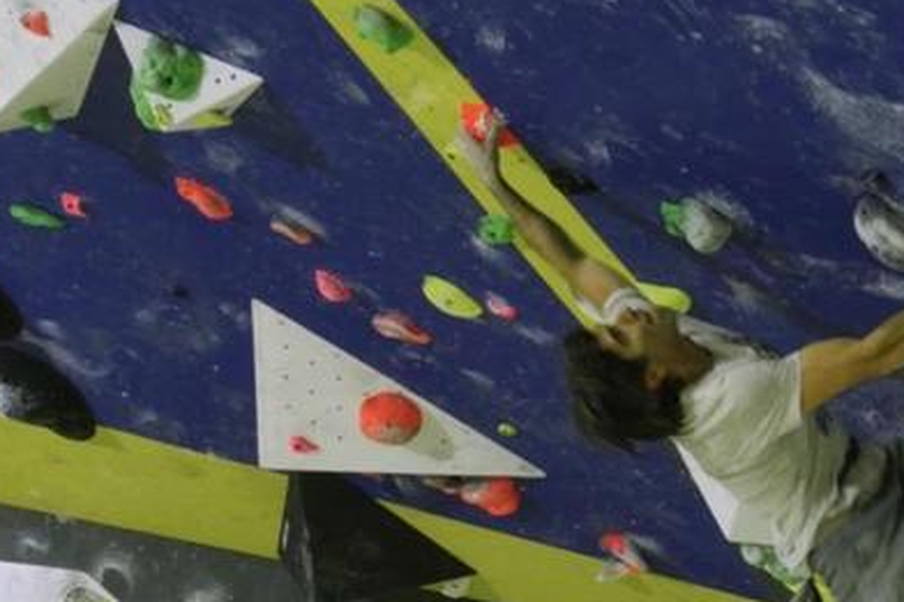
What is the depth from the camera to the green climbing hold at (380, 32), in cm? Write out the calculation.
Edge pixels: (354, 11), (410, 44)
Actual size across the view ≈ 9.7 cm
Size in the image = √((410 - 354)² + (44 - 11)²) = 65 px
Focal length ≈ 2390 px
Depth = focal length × actual size / size in the image = 2390 × 9.7 / 65 = 356.7 cm
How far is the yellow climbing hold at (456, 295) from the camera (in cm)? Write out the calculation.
Edge pixels: (421, 283), (482, 317)
Actual size across the view ≈ 12.3 cm
Size in the image = √((482 - 421)² + (317 - 283)²) = 70 px
Depth = focal length × actual size / size in the image = 2390 × 12.3 / 70 = 420.0 cm
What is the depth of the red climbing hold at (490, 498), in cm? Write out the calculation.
Edge pixels: (459, 495), (522, 495)
Actual size across the view ≈ 12.2 cm
Size in the image = 522 - 459 = 63 px
Depth = focal length × actual size / size in the image = 2390 × 12.2 / 63 = 462.8 cm
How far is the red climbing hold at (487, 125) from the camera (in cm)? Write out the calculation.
Edge pixels: (459, 120), (520, 140)
Actual size across the view ≈ 10.0 cm
Size in the image = √((520 - 459)² + (140 - 120)²) = 64 px
Depth = focal length × actual size / size in the image = 2390 × 10.0 / 64 = 373.4 cm
